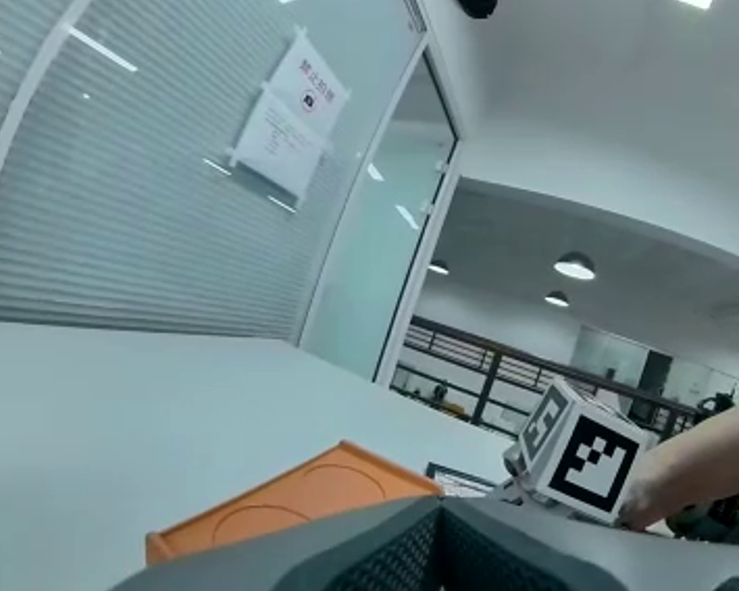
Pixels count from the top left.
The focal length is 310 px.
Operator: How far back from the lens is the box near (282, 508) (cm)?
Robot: 22.8 centimeters, roughly.
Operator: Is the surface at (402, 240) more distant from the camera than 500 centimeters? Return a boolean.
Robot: false
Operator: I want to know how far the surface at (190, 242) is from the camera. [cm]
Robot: The surface at (190, 242) sits about 85.9 centimeters away.
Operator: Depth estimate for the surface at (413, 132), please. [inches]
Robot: 68.2 inches from the camera.
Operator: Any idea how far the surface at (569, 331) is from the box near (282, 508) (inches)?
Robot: Roughly 190.7 inches in a straight line.
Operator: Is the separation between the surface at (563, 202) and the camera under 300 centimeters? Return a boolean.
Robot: true
